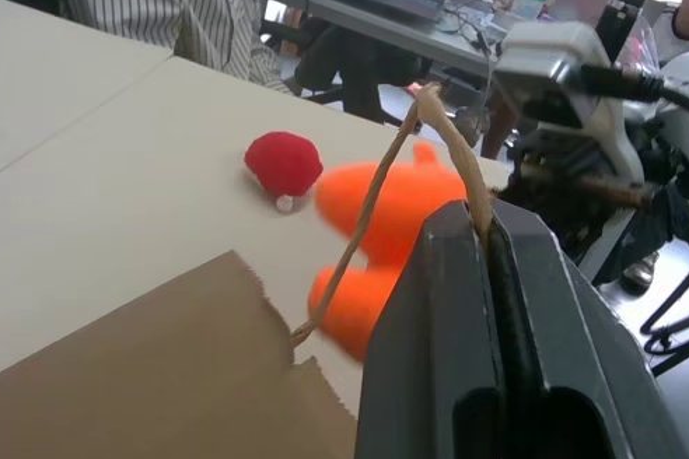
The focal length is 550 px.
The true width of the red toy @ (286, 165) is 6.0 centimetres.
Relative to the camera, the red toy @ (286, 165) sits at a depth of 46.2 centimetres.
